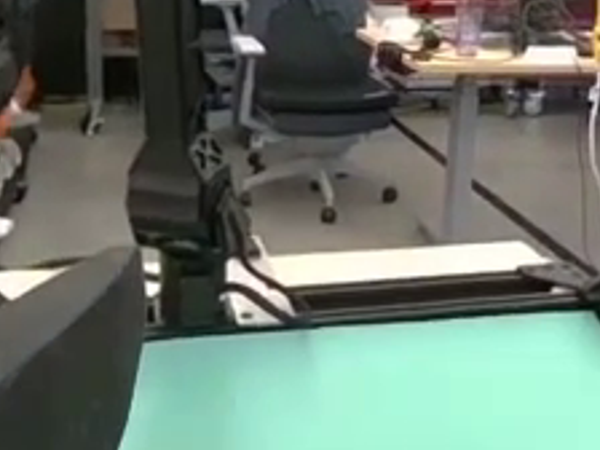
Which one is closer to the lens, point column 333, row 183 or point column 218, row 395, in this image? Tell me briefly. That's point column 218, row 395.
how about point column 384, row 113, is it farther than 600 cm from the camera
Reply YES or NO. NO.
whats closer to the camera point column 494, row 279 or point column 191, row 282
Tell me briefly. That's point column 191, row 282.
